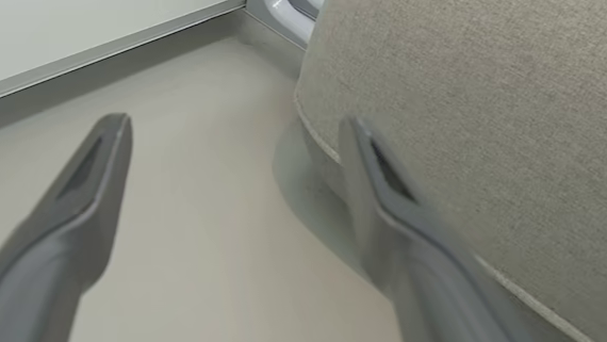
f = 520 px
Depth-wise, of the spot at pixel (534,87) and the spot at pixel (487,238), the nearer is the spot at pixel (534,87).
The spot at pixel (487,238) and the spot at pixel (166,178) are 0.30 metres apart.
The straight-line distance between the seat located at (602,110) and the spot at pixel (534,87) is 0.04 metres.
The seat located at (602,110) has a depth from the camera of 0.31 metres.
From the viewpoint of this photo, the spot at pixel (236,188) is 0.54 metres away.
